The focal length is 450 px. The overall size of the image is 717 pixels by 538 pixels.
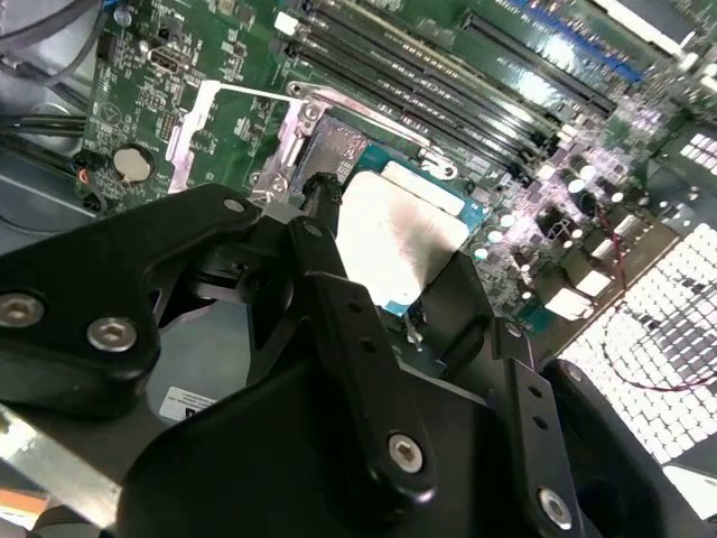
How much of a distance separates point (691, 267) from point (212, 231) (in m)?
0.235

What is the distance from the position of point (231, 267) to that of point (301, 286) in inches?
0.83

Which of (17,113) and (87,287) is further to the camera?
(17,113)

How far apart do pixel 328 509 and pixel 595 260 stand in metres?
0.251

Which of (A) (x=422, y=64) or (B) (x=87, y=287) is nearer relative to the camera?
(B) (x=87, y=287)

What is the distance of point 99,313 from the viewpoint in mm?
65

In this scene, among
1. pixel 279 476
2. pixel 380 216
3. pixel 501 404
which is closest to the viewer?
pixel 279 476

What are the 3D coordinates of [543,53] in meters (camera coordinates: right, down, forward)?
(0.092, -0.104, 0.216)

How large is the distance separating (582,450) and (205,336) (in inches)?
7.56

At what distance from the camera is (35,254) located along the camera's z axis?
6.9cm

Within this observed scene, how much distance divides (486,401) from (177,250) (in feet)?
0.238

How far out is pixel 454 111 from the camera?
0.761 ft

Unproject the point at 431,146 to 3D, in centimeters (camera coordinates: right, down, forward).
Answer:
(4.1, -6.5, 24.3)

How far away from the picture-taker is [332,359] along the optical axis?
77mm

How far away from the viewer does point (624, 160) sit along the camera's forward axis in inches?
9.70

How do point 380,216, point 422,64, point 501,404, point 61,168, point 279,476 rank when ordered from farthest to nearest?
1. point 61,168
2. point 422,64
3. point 380,216
4. point 501,404
5. point 279,476

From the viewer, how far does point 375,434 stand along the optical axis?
63 millimetres

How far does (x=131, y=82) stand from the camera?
23.0 centimetres

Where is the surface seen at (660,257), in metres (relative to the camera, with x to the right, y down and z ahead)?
(0.165, -0.004, 0.238)

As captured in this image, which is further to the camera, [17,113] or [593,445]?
[17,113]

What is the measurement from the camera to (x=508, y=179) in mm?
255

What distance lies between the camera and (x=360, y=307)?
89 mm

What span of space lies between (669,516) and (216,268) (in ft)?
0.341
